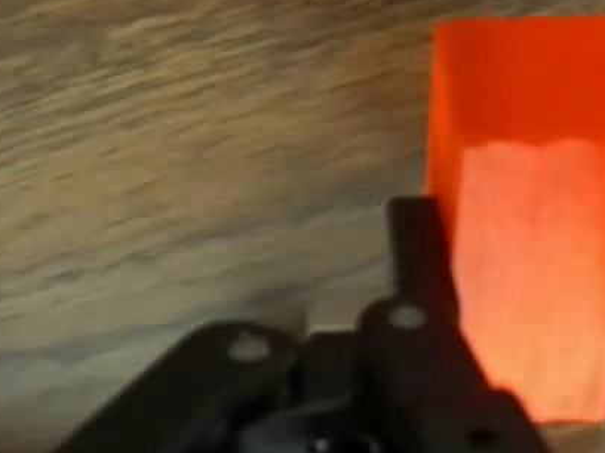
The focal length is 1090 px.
point x=239, y=86 camera range ... 8.1 inches
dist point x=239, y=86 to point x=579, y=274 ... 3.1 inches
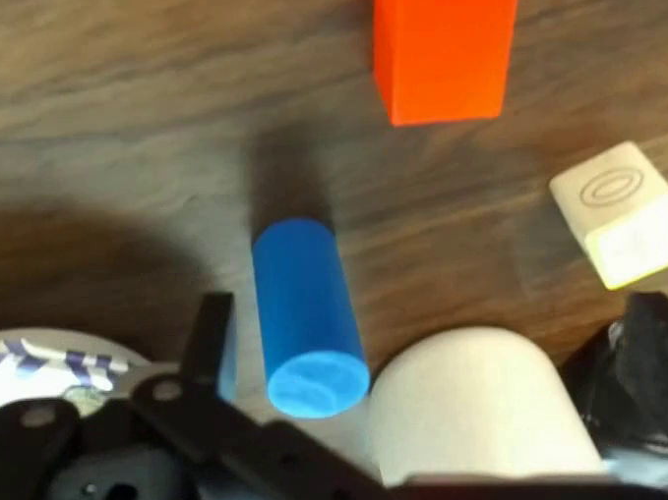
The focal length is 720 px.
point x=148, y=73 camera range ... 7.7 inches
dist point x=48, y=135 to point x=462, y=32 ... 4.7 inches
